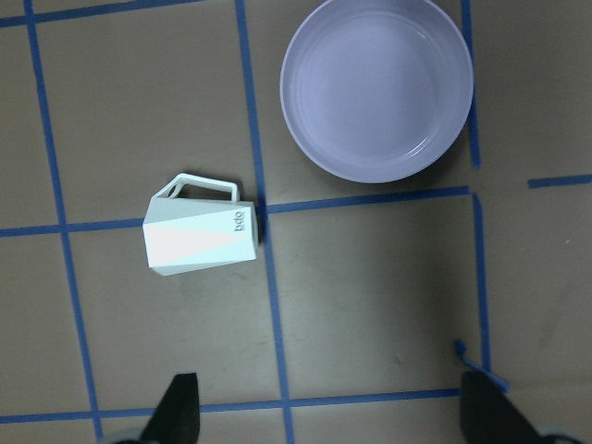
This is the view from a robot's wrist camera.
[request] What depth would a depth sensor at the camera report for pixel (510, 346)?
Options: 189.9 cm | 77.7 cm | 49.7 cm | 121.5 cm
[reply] 49.7 cm
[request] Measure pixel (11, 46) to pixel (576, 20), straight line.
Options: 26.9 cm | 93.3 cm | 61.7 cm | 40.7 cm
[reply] 61.7 cm
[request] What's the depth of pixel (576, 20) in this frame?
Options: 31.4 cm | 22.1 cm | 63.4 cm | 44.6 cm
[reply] 44.6 cm
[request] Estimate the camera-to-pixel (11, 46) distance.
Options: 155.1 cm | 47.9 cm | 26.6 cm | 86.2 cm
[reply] 47.9 cm
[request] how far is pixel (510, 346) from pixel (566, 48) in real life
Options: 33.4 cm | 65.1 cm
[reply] 33.4 cm
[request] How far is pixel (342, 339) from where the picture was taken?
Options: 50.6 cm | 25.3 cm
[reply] 50.6 cm
